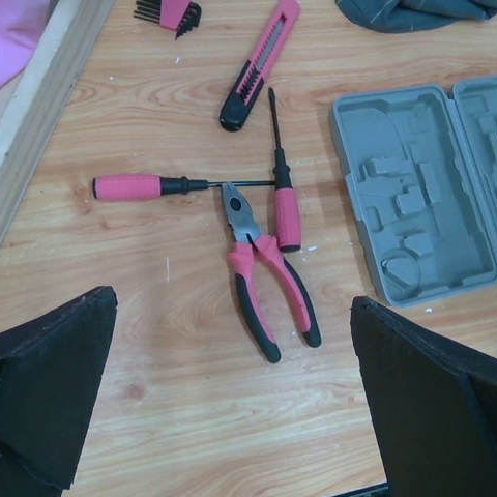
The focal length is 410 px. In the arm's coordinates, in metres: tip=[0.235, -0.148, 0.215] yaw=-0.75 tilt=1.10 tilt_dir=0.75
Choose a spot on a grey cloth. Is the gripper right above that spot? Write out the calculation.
Grey cloth: at (386, 16)
Where the gripper would land: (197, 325)
Gap right in the picture ≈ 0.173 m
Gap up in the picture ≈ 0.309 m
Picture right, in the arm's axes = (cos(yaw), sin(yaw)) = (cos(-0.75), sin(-0.75)) = (0.732, -0.682)
Picture up, in the arm's axes = (-sin(yaw), cos(yaw)) = (0.682, 0.732)
Move = gap right × picture right + gap up × picture up = 0.173 × (0.732, -0.682) + 0.309 × (0.682, 0.732) = (0.337, 0.108) m
New position = tip + move = (0.235, -0.148) + (0.337, 0.108) = (0.572, -0.040) m
Length of the move = √(0.337² + 0.108²) = 0.354 m
Lined up (within 0.02 m)? 0.354 ≥ 0.02, so no
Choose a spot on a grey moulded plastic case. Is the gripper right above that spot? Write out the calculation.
Grey moulded plastic case: at (450, 175)
Where the gripper would land: (197, 325)
Gap right in the picture ≈ 0.241 m
Gap up in the picture ≈ 0.152 m
Picture right, in the arm's axes = (cos(yaw), sin(yaw)) = (cos(-0.75), sin(-0.75)) = (0.732, -0.682)
Picture up, in the arm's axes = (-sin(yaw), cos(yaw)) = (0.682, 0.732)
Move = gap right × picture right + gap up × picture up = 0.241 × (0.732, -0.682) + 0.152 × (0.682, 0.732) = (0.280, -0.053) m
New position = tip + move = (0.235, -0.148) + (0.280, -0.053) = (0.515, -0.201) m
Length of the move = √(0.280² + (-0.053)²) = 0.285 m
Lined up (within 0.02 m)? 0.285 ≥ 0.02, so no
